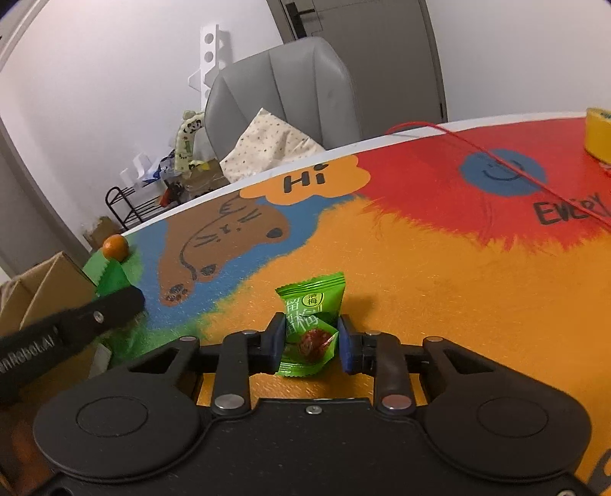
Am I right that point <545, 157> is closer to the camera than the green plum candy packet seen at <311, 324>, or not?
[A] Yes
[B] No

B

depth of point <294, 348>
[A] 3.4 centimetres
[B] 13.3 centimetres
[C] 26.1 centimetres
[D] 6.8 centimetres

B

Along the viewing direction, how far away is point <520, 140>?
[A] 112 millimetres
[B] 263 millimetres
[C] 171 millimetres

B

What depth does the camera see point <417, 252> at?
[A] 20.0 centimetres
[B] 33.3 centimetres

A

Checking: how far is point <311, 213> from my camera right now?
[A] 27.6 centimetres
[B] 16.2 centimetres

A

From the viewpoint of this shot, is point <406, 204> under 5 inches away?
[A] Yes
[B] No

B

